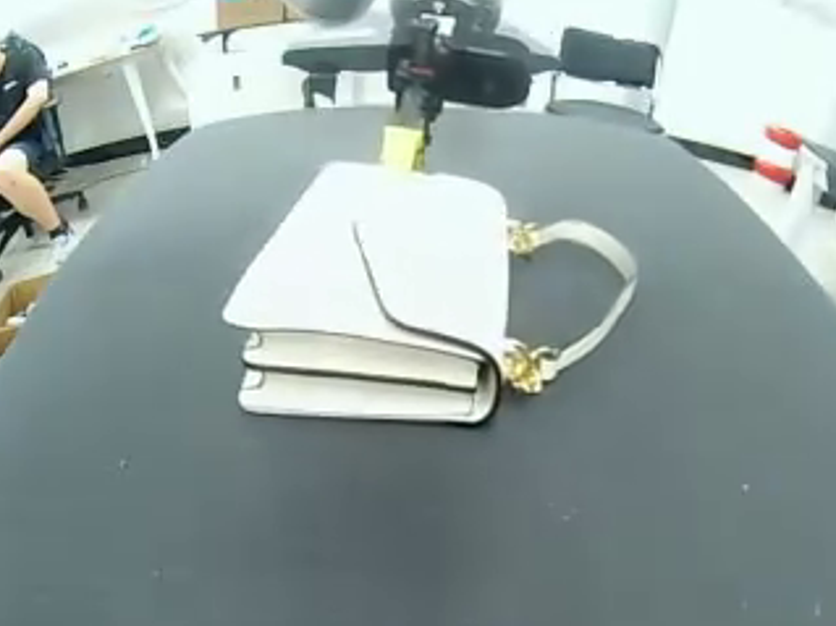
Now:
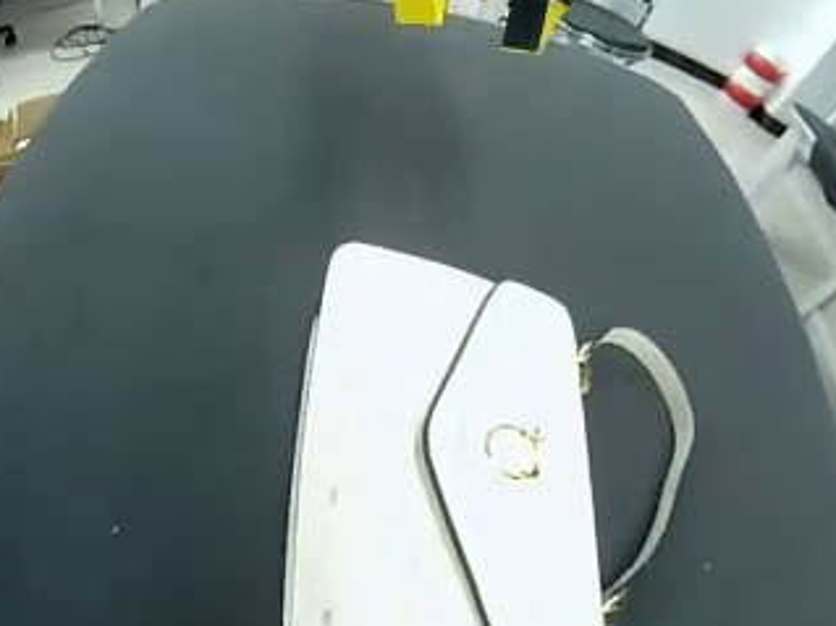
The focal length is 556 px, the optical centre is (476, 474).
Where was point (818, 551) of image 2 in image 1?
out of view
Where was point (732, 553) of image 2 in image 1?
[774, 482]
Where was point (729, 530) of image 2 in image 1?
[766, 460]
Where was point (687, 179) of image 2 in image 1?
[682, 195]
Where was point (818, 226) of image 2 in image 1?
out of view
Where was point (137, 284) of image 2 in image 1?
[167, 304]
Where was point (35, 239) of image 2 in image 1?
[88, 286]
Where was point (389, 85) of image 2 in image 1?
hidden
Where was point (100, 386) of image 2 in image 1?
[126, 371]
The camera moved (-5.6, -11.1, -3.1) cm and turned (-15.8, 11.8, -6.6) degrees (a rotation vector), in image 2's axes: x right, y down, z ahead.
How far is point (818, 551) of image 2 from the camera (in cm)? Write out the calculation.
Same point in image 1: out of view, so can't triangulate
Depth ≈ 36.2 cm
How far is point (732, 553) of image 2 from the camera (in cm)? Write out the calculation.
Same point in image 1: (774, 482)
Lens distortion: too large to triangulate
Depth ≈ 32.9 cm
